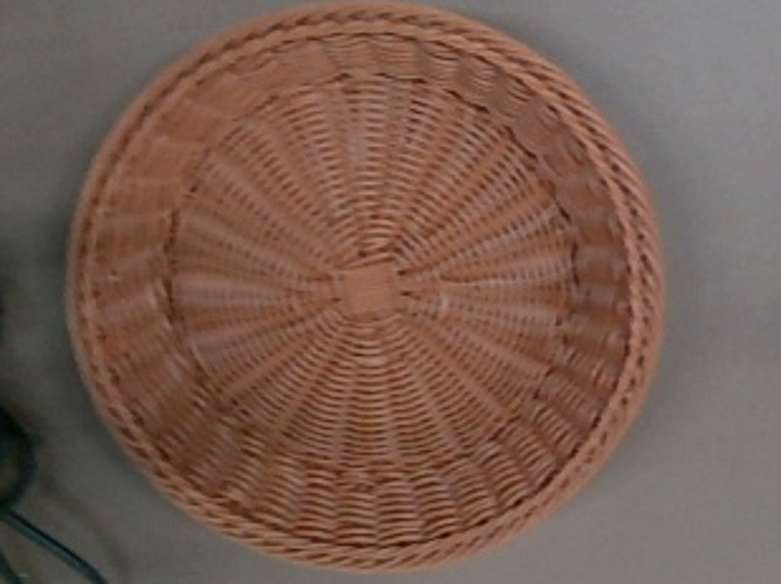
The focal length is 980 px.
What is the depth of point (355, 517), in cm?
51.6
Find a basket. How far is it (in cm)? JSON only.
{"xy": [365, 243], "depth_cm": 50.5}
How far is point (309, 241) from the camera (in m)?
0.505
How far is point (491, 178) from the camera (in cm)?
49.6
